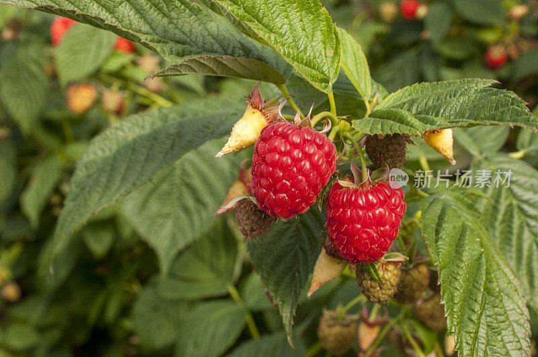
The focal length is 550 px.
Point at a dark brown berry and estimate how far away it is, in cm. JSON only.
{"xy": [387, 150], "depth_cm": 13.6}
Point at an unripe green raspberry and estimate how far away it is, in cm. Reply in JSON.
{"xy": [377, 287], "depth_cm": 14.1}
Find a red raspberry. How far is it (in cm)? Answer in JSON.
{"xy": [290, 168], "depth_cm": 12.7}
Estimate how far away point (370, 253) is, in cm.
13.4
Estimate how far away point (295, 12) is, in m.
0.13
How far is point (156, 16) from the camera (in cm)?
14.0
